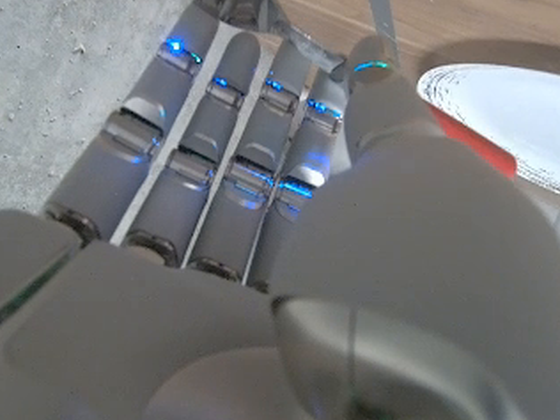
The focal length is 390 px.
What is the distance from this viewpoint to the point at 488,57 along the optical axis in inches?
10.95

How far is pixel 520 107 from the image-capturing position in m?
0.33

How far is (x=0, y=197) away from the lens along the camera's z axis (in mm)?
379

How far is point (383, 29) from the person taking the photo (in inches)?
12.88

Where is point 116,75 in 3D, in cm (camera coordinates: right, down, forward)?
(-17.9, -13.7, 41.8)

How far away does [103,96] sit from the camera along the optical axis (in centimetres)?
42.0

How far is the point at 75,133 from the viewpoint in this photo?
0.41 metres

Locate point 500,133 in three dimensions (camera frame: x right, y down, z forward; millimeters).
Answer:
(223, -73, 397)

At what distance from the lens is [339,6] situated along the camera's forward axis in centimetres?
33.3

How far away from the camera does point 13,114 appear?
34.7 centimetres

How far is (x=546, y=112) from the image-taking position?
0.30m

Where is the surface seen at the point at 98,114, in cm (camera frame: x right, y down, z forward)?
(-20.0, -9.8, 42.6)
